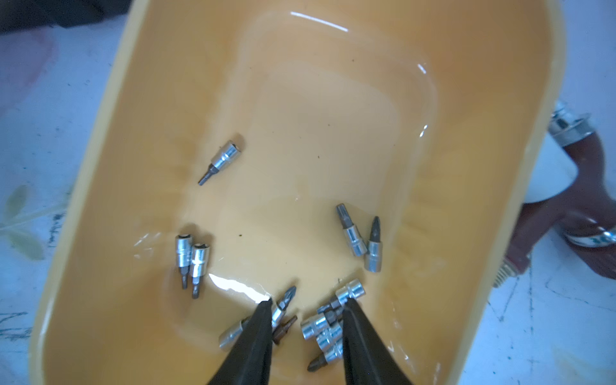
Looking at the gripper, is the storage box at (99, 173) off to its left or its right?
Left.
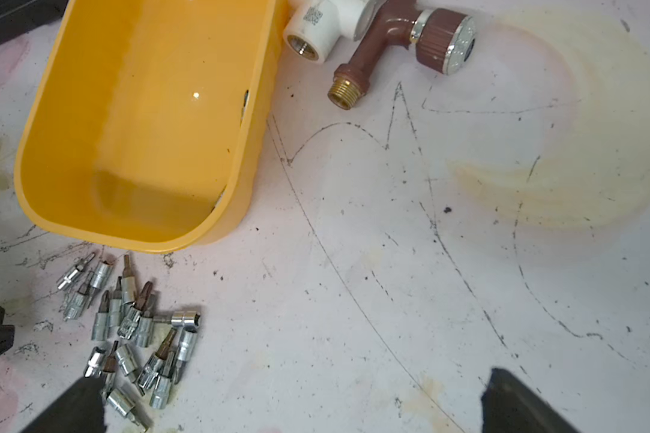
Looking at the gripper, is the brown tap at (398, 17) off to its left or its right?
Right.
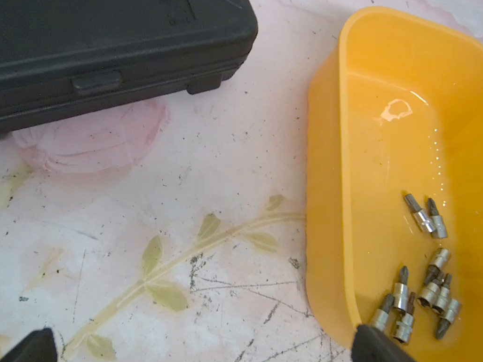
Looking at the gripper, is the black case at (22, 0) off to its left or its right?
Left.
